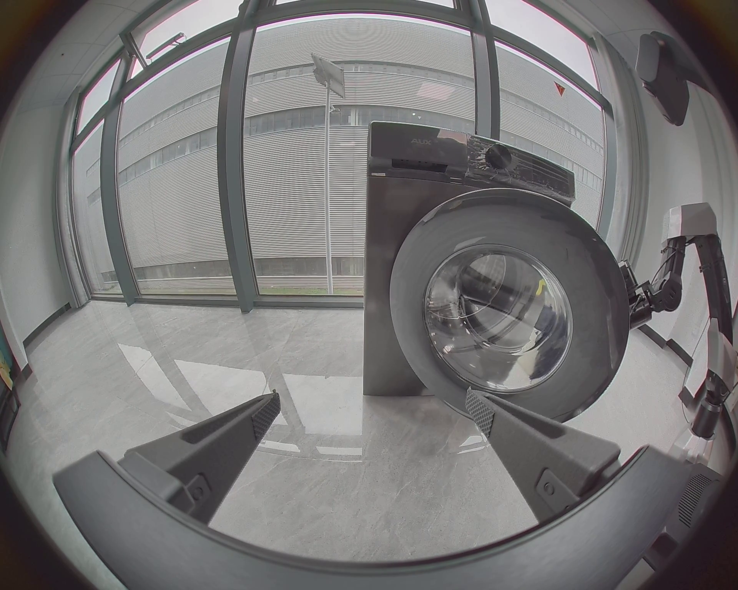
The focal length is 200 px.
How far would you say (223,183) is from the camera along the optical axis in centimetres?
87.6

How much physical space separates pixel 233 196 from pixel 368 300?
1.072 metres

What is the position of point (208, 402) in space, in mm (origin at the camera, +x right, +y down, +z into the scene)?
(-631, 427, 597)

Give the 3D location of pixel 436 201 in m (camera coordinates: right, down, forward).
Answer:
(0.150, -0.206, 0.408)

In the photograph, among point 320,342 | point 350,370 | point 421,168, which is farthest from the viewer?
point 320,342

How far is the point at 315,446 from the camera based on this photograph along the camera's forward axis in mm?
523

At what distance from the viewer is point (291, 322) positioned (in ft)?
3.778

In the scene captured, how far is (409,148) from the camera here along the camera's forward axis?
0.353 m

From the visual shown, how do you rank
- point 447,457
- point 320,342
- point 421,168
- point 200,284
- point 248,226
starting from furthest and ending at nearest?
point 200,284
point 248,226
point 320,342
point 447,457
point 421,168

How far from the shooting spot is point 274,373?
2.591ft

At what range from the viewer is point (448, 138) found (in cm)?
34.4

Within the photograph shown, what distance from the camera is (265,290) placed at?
4.374ft

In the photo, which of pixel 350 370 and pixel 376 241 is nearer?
pixel 376 241

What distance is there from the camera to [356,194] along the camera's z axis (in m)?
1.076

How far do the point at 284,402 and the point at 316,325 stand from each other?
527 millimetres

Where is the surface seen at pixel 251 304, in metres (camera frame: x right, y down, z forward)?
(-0.805, 0.070, 1.261)

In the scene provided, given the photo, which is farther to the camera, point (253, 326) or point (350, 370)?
point (253, 326)

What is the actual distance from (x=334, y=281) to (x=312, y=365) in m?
0.613

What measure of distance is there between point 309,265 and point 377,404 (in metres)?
0.927

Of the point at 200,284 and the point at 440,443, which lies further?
the point at 200,284

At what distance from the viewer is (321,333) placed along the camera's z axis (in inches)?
42.19

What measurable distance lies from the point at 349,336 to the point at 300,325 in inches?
12.23

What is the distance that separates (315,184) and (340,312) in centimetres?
79.4
